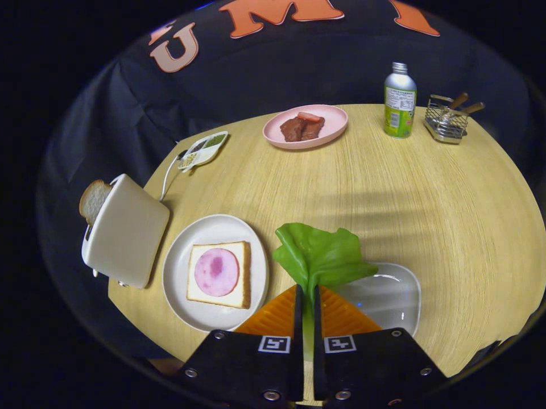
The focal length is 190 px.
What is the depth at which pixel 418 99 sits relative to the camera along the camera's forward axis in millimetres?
377

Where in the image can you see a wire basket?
(446,121)

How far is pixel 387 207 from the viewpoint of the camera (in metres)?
0.234

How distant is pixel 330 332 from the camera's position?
0.071 m

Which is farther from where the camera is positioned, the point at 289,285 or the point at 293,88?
the point at 293,88

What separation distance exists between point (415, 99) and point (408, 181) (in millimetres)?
188

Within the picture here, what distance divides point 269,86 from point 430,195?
65.1 cm

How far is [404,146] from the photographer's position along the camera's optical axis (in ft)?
0.943

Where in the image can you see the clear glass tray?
(394, 295)

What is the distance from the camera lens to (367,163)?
0.969ft

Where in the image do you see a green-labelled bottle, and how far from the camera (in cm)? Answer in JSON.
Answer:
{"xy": [398, 103], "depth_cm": 22.8}

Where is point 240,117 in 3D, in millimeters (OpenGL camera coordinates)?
(-164, 451, -759)

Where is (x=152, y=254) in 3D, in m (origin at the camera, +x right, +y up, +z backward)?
(-0.264, -0.115, -0.325)

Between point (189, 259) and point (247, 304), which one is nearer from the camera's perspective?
point (247, 304)

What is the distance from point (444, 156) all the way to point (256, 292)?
42.8cm

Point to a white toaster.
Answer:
(124, 233)

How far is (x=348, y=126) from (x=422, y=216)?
0.303 m

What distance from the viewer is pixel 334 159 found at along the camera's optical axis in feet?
1.085

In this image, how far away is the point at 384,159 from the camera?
0.938 feet

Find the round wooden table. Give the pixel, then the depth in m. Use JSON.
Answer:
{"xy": [394, 192], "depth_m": 0.242}

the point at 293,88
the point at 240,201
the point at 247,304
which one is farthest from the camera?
the point at 293,88

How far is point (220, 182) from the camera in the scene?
1.372 feet

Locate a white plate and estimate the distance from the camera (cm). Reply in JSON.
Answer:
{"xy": [178, 272], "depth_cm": 28.1}
